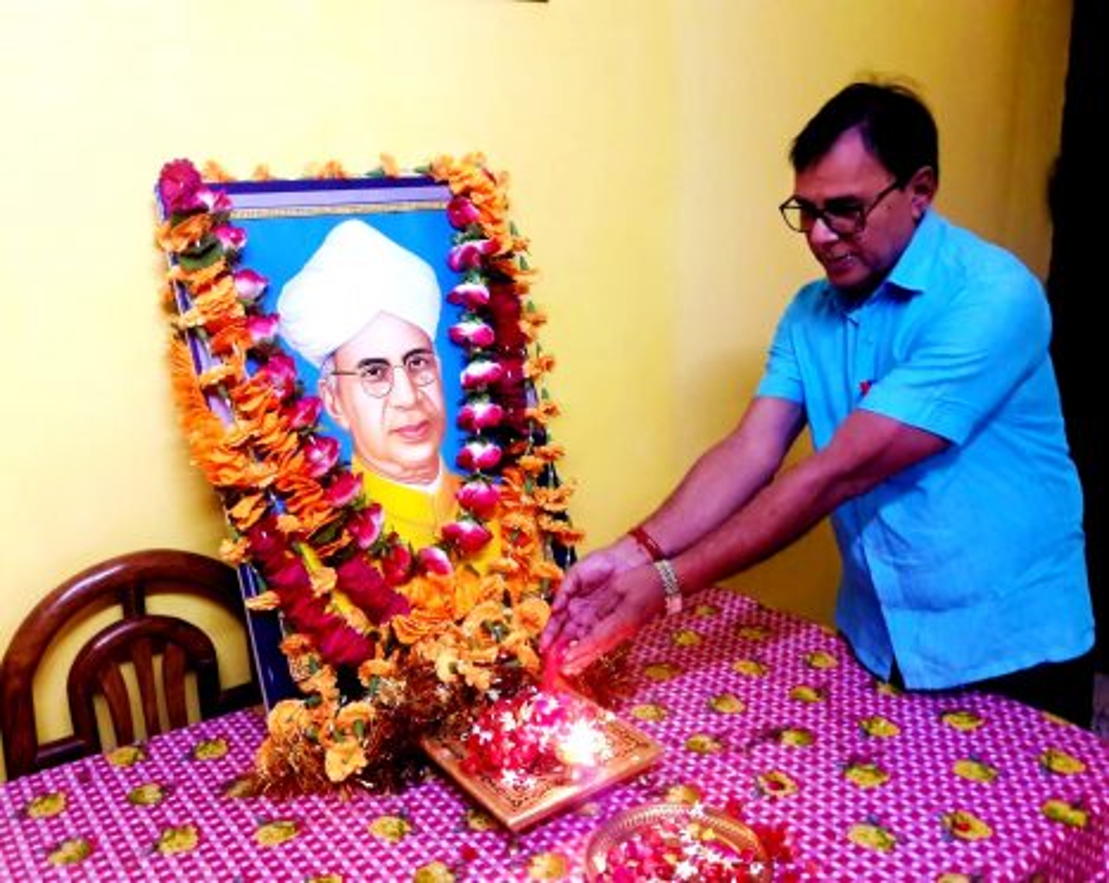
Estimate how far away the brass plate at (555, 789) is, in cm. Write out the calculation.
Edge pixels: (460, 789), (651, 738)
True size ≈ 24.0 cm
Size in pixels = √((651 - 460)² + (789 - 738)²) = 198 px
Focal length ≈ 970 px
Depth = focal length · true size / size in pixels = 970 · 24.0 / 198 = 117.6 cm
